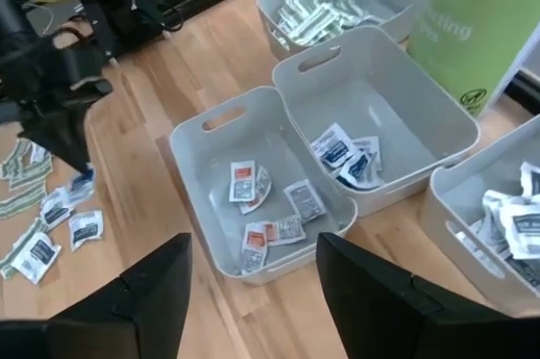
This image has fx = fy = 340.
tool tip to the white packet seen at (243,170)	32 centimeters
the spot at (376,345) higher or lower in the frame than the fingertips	lower
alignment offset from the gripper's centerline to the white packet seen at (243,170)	1 centimeter to the right, then 8 centimeters down
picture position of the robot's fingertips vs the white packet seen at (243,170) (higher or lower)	lower
